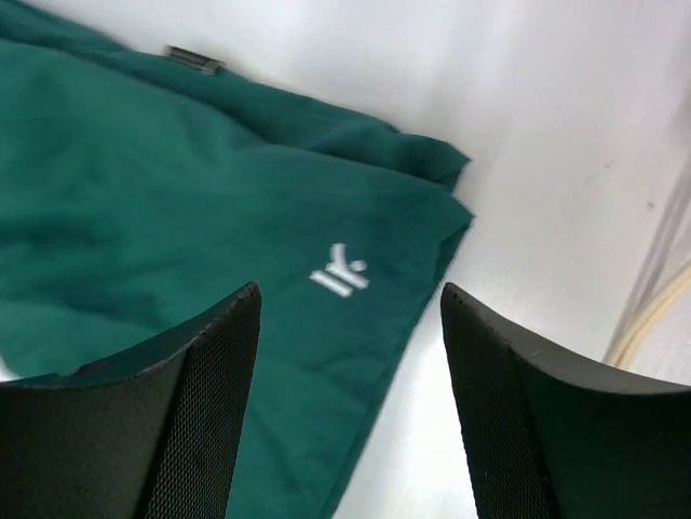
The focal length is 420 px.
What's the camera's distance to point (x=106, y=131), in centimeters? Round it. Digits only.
30

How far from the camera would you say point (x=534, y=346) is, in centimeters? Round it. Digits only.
9

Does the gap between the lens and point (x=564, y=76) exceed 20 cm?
yes

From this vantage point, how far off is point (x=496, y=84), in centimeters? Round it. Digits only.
30

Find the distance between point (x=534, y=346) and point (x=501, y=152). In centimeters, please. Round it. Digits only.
24

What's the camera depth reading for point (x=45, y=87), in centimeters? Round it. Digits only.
30

